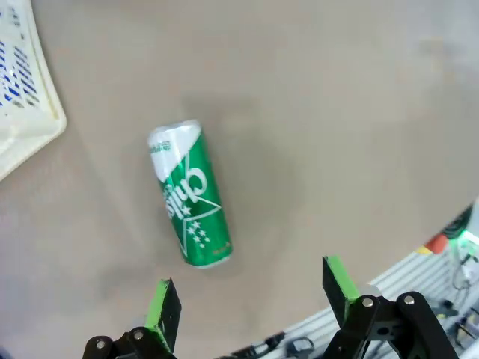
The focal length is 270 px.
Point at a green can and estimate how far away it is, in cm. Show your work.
Position in the image: (188, 194)
Edges: (172, 125), (208, 267)
Apparent size = √((208 - 172)² + (267 - 125)²) = 146 px
Actual size ≈ 13.3 cm
Depth = focal length × actual size / apparent size = 270 × 13.3 / 146 = 24.6 cm
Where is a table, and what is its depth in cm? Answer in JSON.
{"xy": [337, 134], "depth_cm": 28.8}
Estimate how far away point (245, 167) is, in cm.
27.8
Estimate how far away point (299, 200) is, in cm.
29.6
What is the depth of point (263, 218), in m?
0.293
